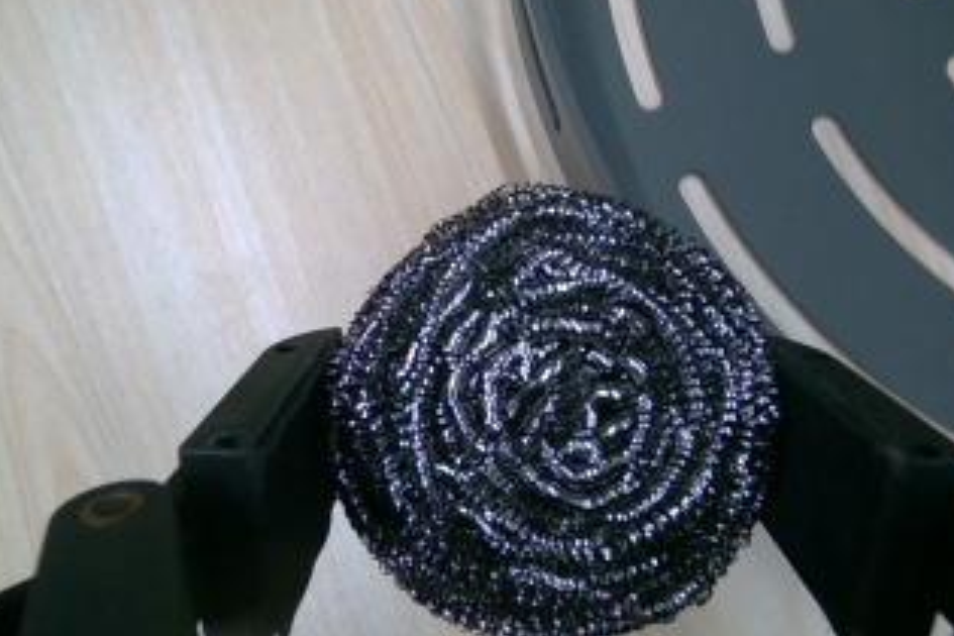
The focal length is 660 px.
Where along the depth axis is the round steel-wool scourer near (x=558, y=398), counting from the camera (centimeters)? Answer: approx. 6.7 centimeters
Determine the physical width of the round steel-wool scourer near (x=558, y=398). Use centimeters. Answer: approx. 5.0 centimeters
